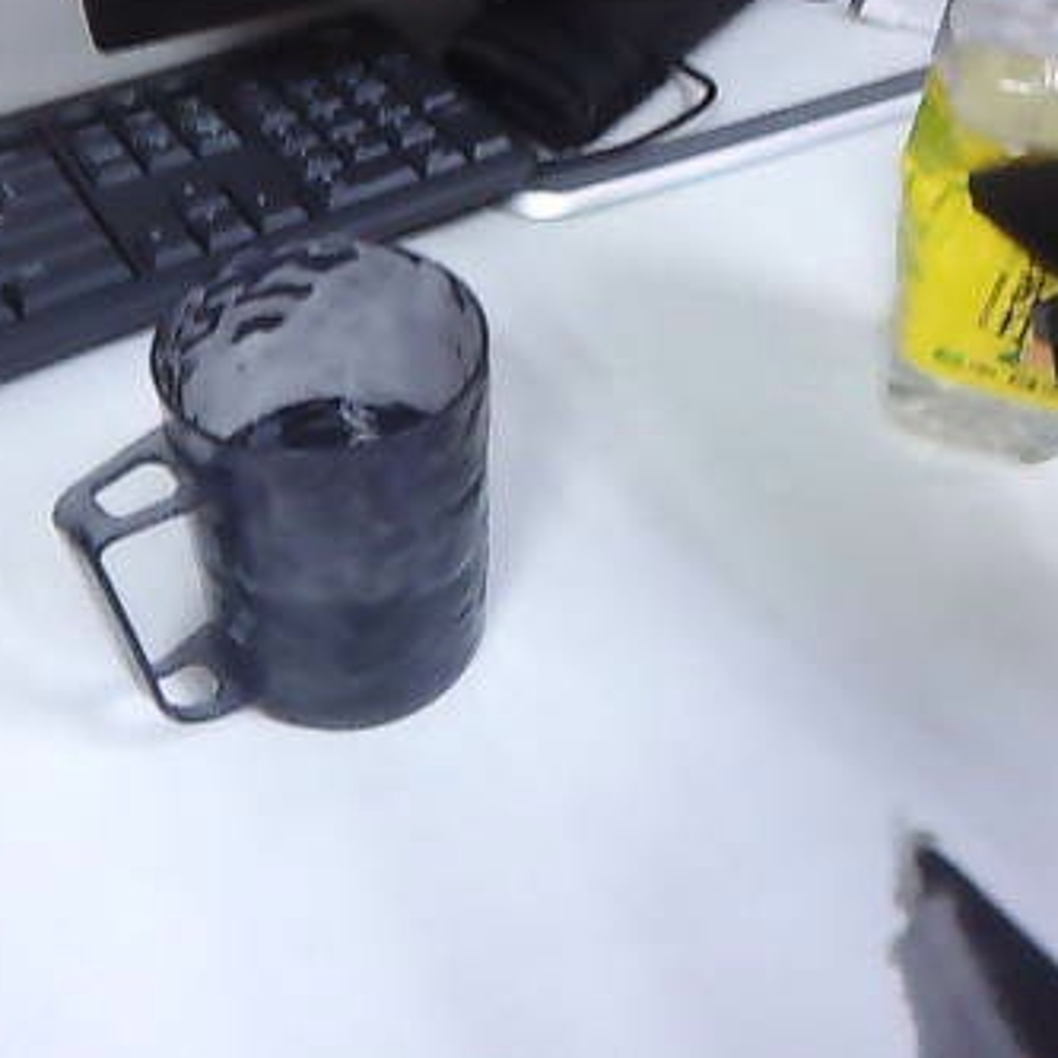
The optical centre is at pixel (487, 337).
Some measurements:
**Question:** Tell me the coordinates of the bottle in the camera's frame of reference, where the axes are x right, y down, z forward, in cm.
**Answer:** (13.9, -7.4, 35.8)

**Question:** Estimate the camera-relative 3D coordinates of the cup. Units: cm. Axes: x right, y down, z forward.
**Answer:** (-4.4, 1.0, 38.1)

